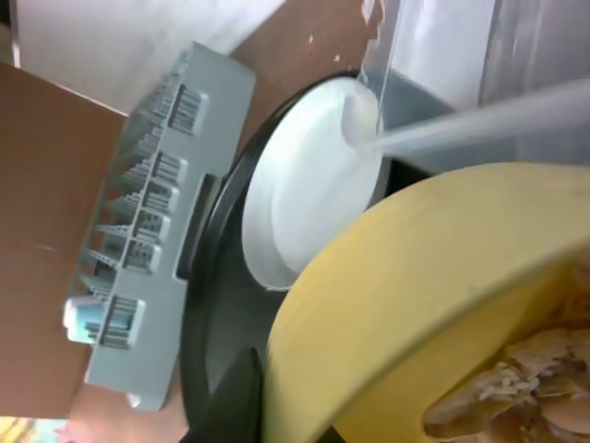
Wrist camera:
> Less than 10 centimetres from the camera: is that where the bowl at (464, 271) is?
Yes
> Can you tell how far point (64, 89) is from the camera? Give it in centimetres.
Approximately 99 centimetres
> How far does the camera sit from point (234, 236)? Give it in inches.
Approximately 19 inches
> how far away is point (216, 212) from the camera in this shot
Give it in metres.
Approximately 0.50 metres
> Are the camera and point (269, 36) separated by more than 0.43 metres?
Yes
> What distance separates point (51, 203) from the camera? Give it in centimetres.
Approximately 96 centimetres
